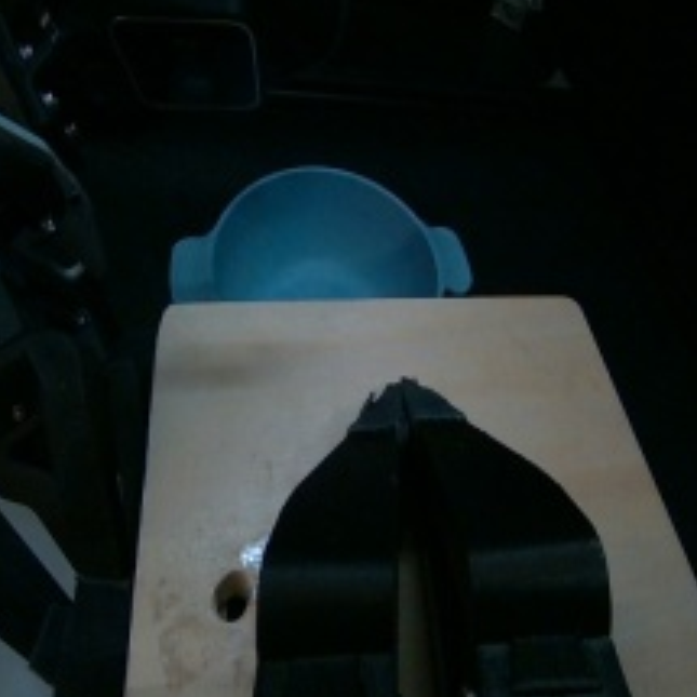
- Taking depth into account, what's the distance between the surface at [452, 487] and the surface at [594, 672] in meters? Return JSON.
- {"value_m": 0.030}
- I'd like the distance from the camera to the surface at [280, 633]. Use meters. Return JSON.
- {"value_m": 0.072}
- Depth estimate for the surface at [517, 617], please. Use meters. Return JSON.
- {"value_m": 0.070}
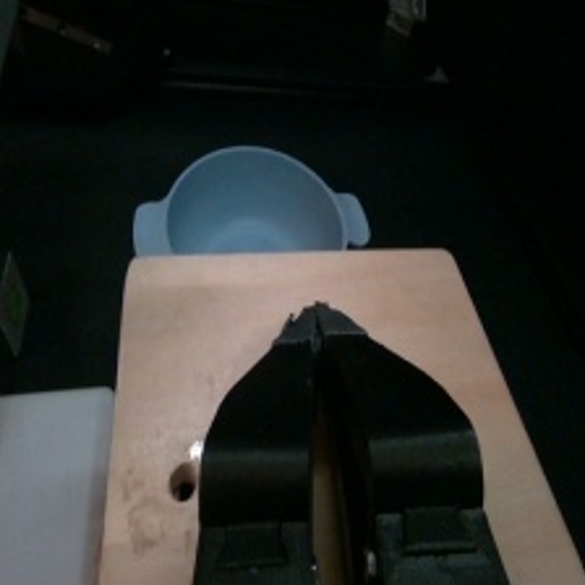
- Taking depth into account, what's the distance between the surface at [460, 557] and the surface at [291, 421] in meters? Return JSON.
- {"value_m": 0.034}
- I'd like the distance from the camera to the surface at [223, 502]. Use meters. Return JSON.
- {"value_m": 0.073}
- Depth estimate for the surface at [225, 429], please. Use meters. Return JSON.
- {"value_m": 0.078}
